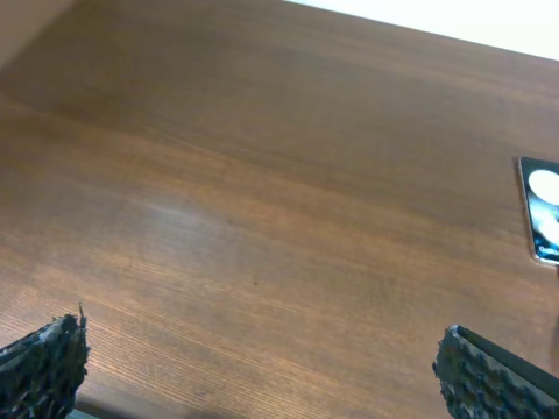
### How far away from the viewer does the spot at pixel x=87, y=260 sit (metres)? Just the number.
0.415

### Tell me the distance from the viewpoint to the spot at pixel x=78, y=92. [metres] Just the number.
0.556

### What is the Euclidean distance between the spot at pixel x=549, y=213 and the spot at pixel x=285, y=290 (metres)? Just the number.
0.362

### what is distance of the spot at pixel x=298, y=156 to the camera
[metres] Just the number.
0.520

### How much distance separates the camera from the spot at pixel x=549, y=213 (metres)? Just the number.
0.496

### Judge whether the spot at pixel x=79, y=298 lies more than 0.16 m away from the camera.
Yes

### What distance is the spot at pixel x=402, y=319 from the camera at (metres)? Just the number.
0.408

